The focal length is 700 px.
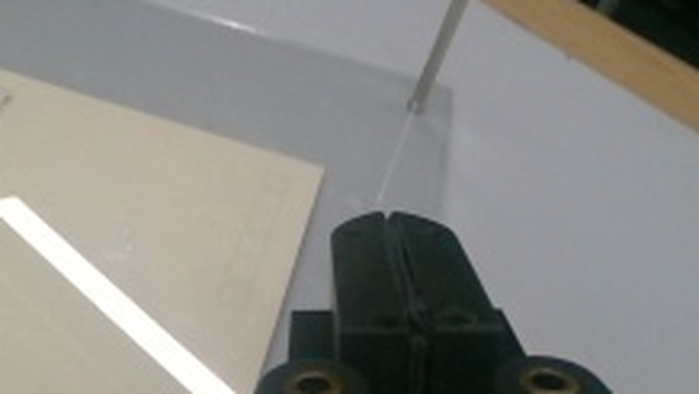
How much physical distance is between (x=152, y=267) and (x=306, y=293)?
0.05m

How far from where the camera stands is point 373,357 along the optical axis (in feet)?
0.24

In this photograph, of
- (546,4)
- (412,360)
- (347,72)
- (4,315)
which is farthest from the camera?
(546,4)

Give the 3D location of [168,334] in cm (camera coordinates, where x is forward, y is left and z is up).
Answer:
(20.4, 5.4, -4.1)

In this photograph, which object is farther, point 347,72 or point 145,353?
point 347,72

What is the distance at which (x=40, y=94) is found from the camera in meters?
0.26

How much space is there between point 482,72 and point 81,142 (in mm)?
188

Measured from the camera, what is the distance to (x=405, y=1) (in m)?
0.36

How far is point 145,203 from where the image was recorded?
0.772 feet

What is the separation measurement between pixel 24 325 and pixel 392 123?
0.17 meters

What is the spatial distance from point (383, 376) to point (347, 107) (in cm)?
22.9

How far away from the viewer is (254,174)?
0.843ft

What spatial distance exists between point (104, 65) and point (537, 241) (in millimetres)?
184

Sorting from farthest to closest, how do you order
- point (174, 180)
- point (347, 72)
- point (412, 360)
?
point (347, 72)
point (174, 180)
point (412, 360)

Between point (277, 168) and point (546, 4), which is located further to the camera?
point (546, 4)

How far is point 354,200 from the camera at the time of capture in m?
0.26

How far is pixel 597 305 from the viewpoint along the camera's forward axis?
0.26 meters

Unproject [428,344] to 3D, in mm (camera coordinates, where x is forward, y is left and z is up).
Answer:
(72, -8, -15)

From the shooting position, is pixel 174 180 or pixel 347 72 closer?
pixel 174 180

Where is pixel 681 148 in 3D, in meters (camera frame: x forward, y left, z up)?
(0.338, -0.158, 0.023)

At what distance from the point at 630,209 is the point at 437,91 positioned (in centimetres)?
9.7

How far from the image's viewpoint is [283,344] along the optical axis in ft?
0.69

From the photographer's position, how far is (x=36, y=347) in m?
0.19
